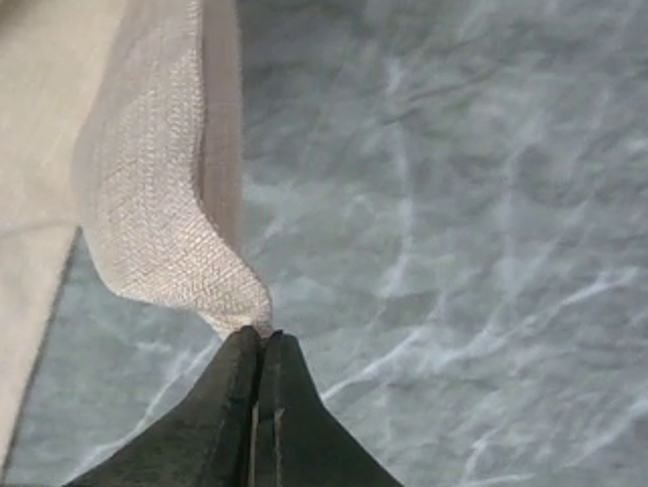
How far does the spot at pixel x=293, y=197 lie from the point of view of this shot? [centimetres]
26.6 centimetres

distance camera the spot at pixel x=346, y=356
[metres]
0.296 metres

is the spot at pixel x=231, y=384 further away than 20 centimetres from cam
no

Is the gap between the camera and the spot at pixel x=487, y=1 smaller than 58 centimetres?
yes

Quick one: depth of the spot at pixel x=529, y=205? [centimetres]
26.4 centimetres

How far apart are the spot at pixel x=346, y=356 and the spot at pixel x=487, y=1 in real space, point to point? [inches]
5.3 inches

